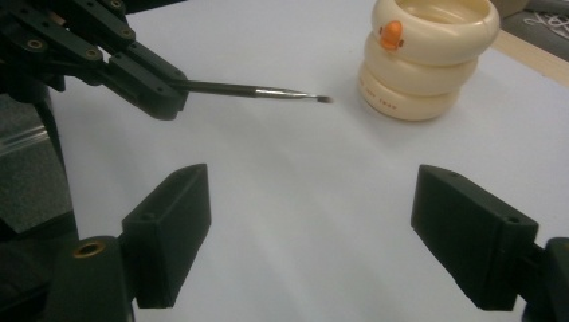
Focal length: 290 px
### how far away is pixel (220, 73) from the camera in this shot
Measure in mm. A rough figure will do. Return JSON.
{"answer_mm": 343}

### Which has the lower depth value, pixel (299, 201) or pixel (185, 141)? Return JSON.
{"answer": "pixel (299, 201)"}

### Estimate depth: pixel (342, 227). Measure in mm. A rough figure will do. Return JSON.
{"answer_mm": 230}

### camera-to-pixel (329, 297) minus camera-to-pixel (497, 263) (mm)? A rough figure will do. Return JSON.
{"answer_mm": 130}

